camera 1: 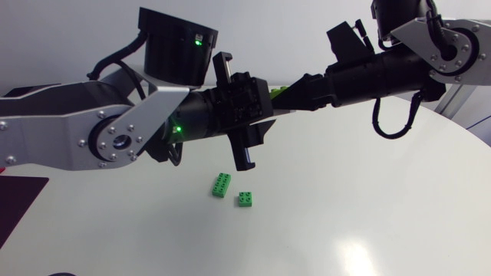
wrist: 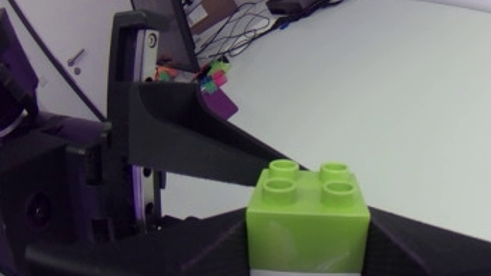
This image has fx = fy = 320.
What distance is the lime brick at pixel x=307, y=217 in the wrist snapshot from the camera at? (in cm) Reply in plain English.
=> Measured from the camera, the lime brick at pixel x=307, y=217 in the wrist snapshot is 8cm away.
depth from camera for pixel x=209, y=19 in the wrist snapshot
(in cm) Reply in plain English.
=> The image puts pixel x=209, y=19 in the wrist snapshot at a depth of 220cm.
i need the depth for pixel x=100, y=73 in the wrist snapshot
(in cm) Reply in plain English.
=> The camera depth at pixel x=100, y=73 in the wrist snapshot is 230cm.
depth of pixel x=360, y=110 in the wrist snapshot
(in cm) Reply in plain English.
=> Seen from the camera, pixel x=360, y=110 in the wrist snapshot lies at a depth of 53cm.
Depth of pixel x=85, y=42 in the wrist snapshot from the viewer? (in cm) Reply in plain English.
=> The range from the camera to pixel x=85, y=42 in the wrist snapshot is 218cm.
